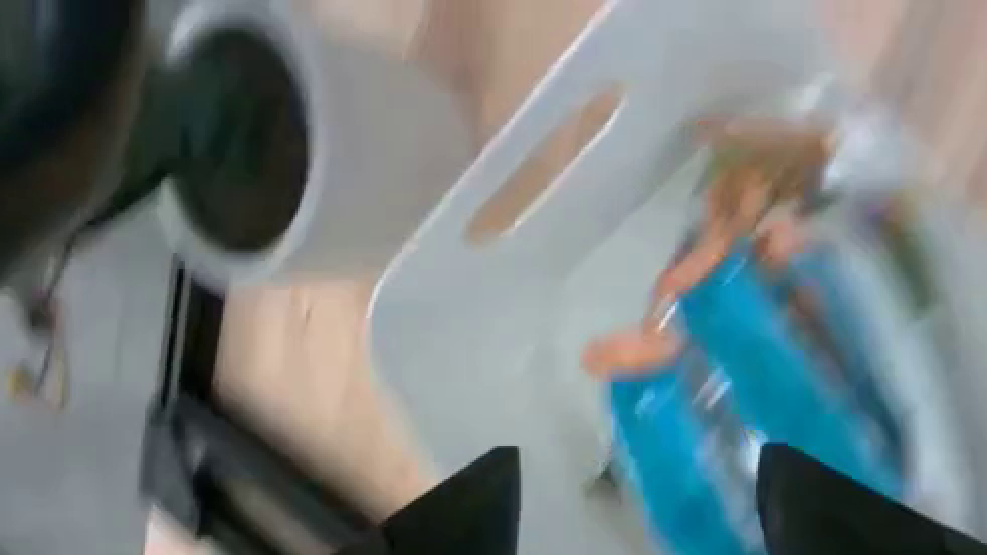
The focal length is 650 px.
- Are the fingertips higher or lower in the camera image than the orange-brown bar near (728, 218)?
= Lower.
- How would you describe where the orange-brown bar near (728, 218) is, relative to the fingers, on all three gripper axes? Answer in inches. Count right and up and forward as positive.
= [1.2, 1.3, 3.4]
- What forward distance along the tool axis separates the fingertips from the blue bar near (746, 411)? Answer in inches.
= 2.5
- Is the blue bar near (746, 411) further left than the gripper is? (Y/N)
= N.
